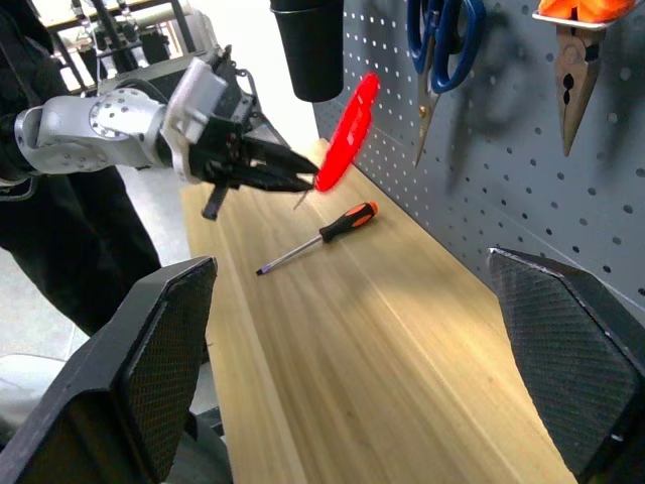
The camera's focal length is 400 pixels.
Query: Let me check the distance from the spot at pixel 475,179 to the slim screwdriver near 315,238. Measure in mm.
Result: about 225 mm
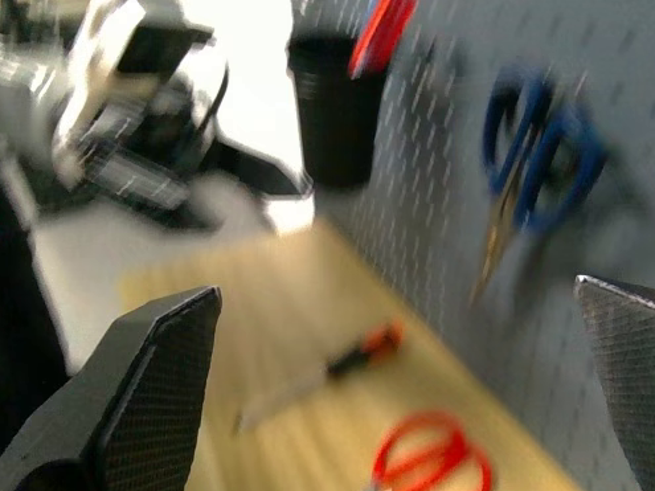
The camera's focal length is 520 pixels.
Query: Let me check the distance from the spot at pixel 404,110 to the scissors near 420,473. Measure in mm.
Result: about 289 mm
